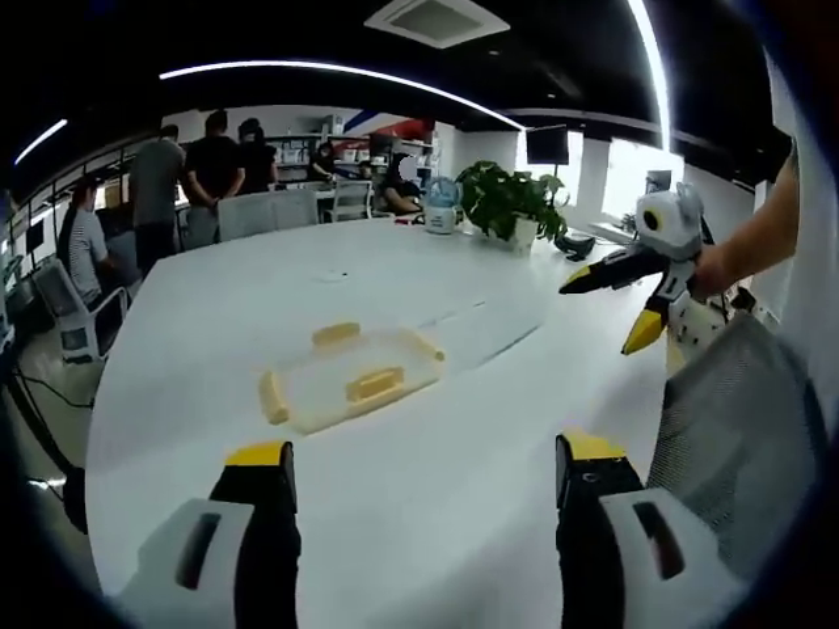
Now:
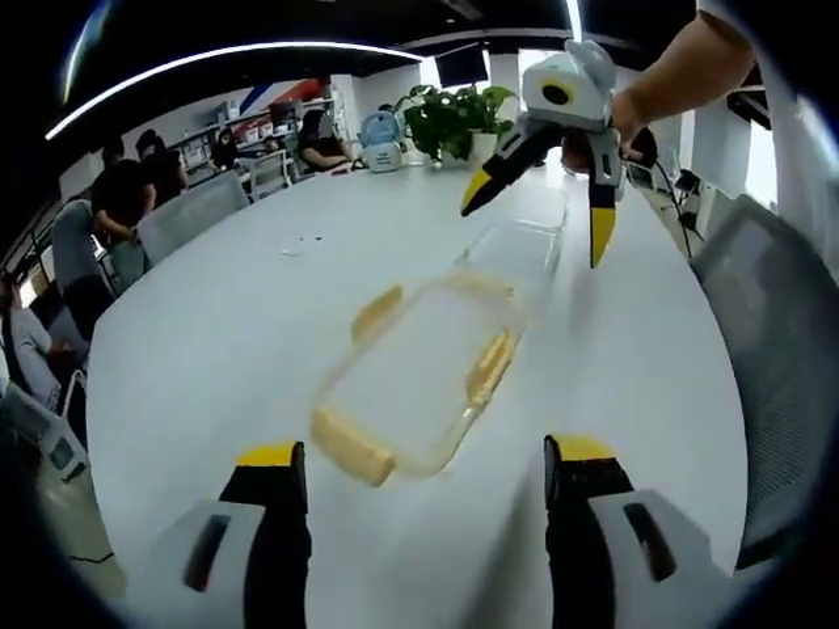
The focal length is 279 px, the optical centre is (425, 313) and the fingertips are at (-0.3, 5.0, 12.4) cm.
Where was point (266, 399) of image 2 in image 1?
[248, 362]
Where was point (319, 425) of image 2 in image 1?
[265, 384]
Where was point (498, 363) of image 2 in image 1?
[382, 390]
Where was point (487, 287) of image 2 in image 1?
[422, 346]
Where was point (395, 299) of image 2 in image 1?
[353, 332]
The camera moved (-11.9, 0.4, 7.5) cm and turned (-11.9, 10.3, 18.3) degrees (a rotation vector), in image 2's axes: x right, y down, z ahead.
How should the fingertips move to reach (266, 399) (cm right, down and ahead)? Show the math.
Match in image 1: (248, 362)
Lens distortion: too large to triangulate
Depth ≈ 19.2 cm
Right of the camera ≈ -12.9 cm
Down from the camera ≈ 6.9 cm
Offset = (right, down, depth) - fingertips = (-12.9, 6.9, 19.2) - (-0.3, 5.0, 12.4) = (-12.6, 1.9, 6.8) cm
Would the fingertips close on that exact spot? no
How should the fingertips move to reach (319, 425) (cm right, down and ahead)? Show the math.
Match in image 1: (265, 384)
Lens distortion: too large to triangulate
Depth ≈ 16.0 cm
Right of the camera ≈ -6.9 cm
Down from the camera ≈ 7.2 cm
Offset = (right, down, depth) - fingertips = (-6.9, 7.2, 16.0) - (-0.3, 5.0, 12.4) = (-6.6, 2.2, 3.6) cm
Would the fingertips close on that exact spot? no
